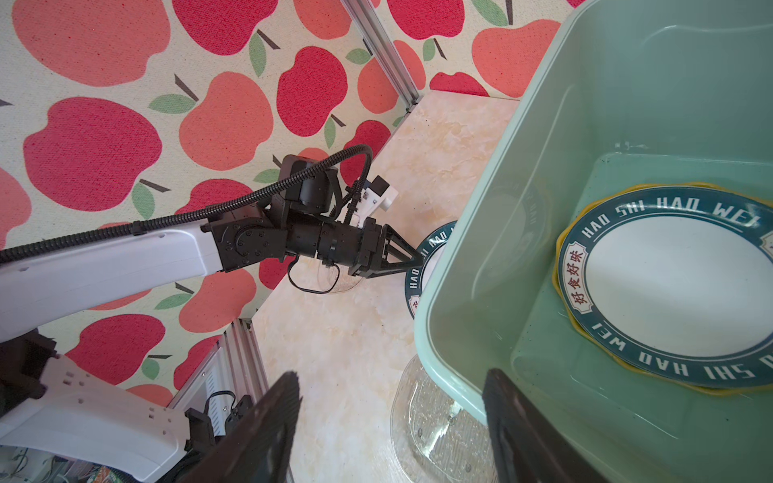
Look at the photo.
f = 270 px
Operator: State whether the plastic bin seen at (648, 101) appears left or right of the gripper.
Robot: I'd say right.
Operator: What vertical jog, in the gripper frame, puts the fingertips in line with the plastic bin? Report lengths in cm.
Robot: 7.3 cm up in the wrist view.
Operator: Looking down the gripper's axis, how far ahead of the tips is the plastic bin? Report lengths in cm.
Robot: 26.0 cm along the approach axis.
